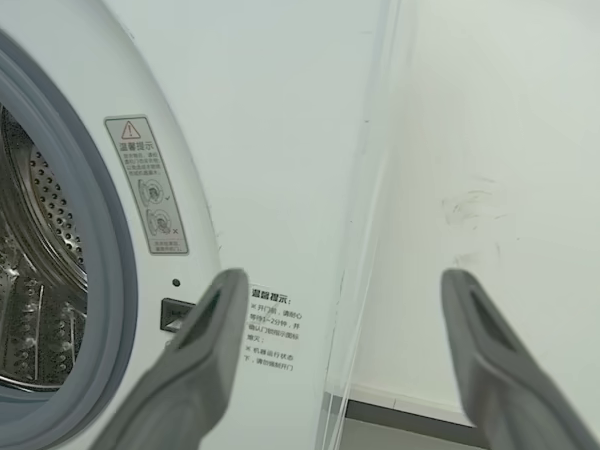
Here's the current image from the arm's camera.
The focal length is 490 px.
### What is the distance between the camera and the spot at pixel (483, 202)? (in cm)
approximately 84.8 cm

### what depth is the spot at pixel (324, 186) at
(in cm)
approximately 25.3 cm

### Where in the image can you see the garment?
I don't see any garment in this image.

